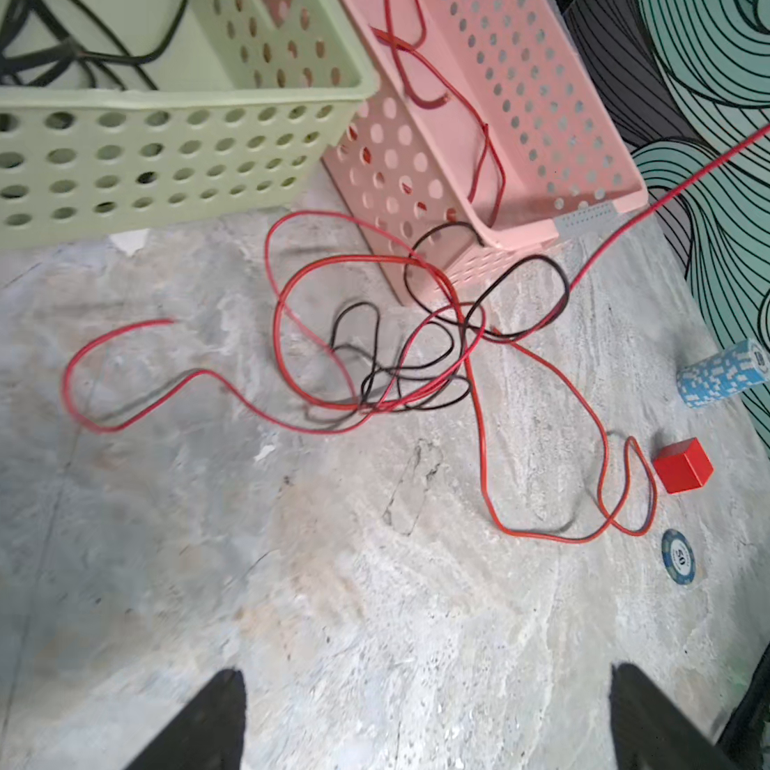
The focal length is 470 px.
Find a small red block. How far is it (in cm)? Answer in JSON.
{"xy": [683, 467], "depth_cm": 38.3}
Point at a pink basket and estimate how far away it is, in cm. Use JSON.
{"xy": [401, 165], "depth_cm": 24.9}
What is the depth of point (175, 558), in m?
0.190
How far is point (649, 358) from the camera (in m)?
0.450
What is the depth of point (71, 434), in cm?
18.4
